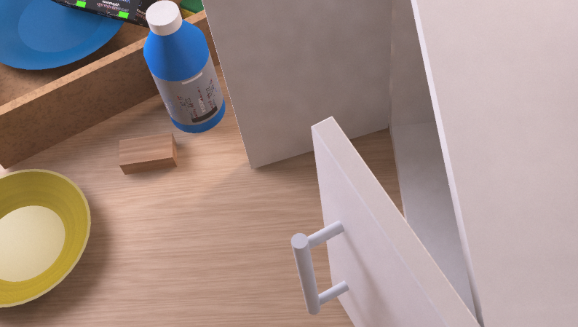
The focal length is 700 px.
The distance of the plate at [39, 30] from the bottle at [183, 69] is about 10.7 inches.
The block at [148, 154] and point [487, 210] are 16.4 inches apart.
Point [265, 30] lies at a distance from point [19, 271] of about 13.3 inches.
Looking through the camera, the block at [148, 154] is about 27.6 inches away.
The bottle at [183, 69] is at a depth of 25.3 inches.
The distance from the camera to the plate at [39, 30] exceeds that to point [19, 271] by 6.1 inches.
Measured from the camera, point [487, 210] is 14.3 inches away.
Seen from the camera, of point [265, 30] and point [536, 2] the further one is point [265, 30].
